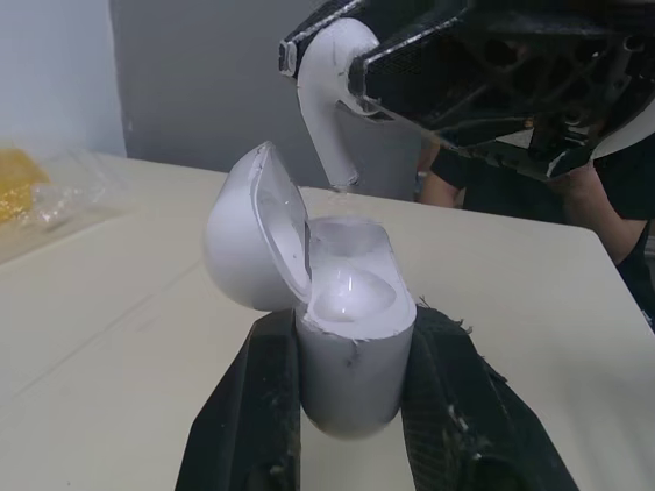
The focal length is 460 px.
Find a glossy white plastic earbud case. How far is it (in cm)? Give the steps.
Pixel: (328, 268)
Endpoints: (235, 165), (399, 398)
Size in the image = sqrt((399 - 235)^2 + (398 - 165)^2) = 285 px
True size: about 5.3 cm
Depth = focal length * true size / size in the image = 460 * 5.3 / 285 = 8.6 cm
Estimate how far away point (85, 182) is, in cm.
49.7
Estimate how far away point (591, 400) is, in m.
0.283
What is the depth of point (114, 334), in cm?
32.6
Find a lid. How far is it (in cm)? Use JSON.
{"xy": [256, 239], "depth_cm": 7.6}
